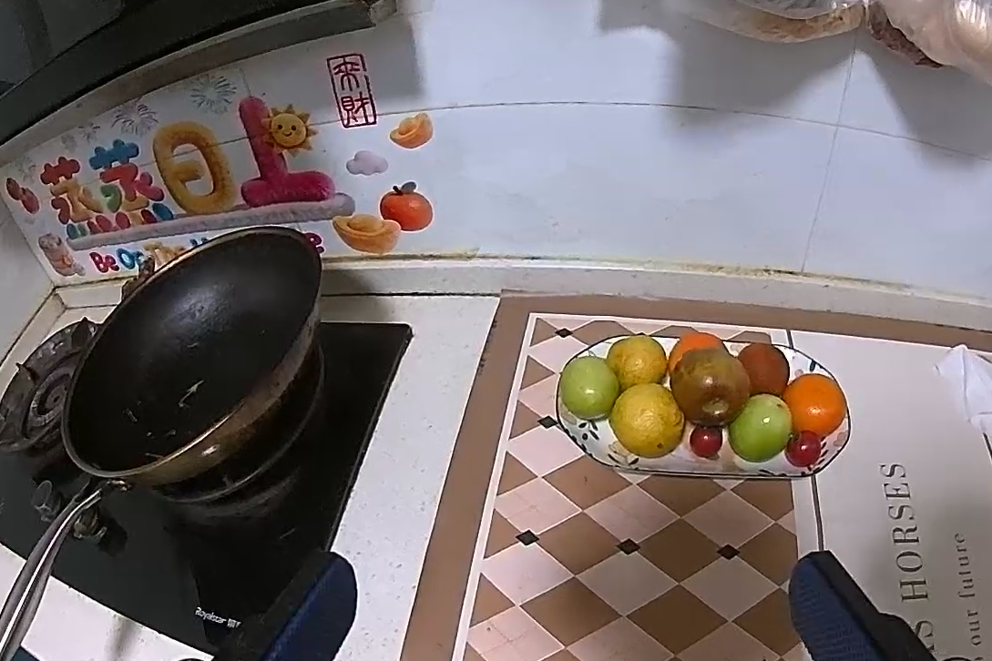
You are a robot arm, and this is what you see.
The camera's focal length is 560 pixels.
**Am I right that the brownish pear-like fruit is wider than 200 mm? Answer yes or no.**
no

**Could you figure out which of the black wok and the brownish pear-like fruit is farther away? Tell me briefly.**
the black wok

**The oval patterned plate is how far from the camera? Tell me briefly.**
It's 467 mm away.

